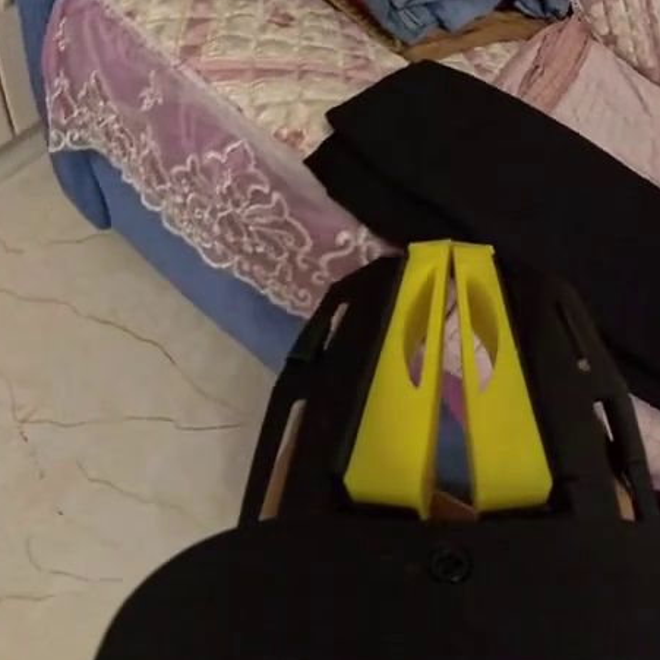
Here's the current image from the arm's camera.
- What distance separates the surface at x=515, y=51 from the surface at x=567, y=205? Report lengths in centimeters.
- approx. 80.3 centimetres
- What distance separates the surface at x=540, y=243 from the surface at x=390, y=214? Report lengths in centimeters.
- approx. 31.4 centimetres
- What distance separates the surface at x=211, y=236 from the surface at x=177, y=470? Report lengths in centimeters.
- approx. 129.2 centimetres
- Depth of the surface at x=515, y=51 from the viewer? Report lengths in centimeters.
- approx. 113.4 centimetres
- If I'm looking through this camera, how far away is the surface at x=540, y=243? Report lengths in centimeters.
- approx. 73.2 centimetres
